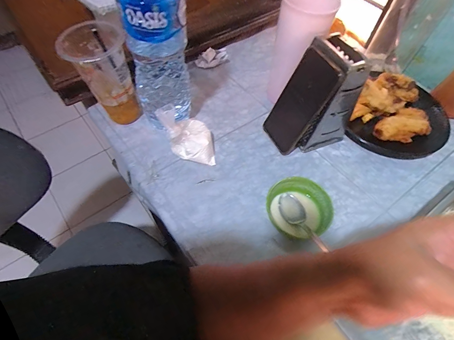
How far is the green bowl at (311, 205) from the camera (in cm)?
40.0
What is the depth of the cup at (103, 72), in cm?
45.0
